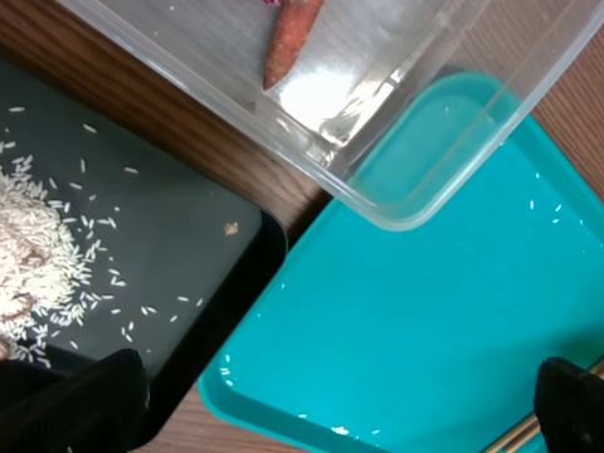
Question: the camera and point <308, 18> less than 13 inches apart?
Answer: yes

Question: the camera and point <268, 307> less than 4.9 inches apart?
Answer: no

Question: the camera and point <181, 223> less than 7.7 inches apart?
Answer: no

Question: the camera and point <262, 423> less than 20 inches apart?
Answer: yes

Question: the camera and point <315, 54> less than 6.9 inches apart?
Answer: no

Question: the camera and point <432, 285> less than 5 inches apart?
Answer: no

Question: I want to know how far point <535, 340> is from the camera. [inches] Leave out the unit.
Answer: 14.3

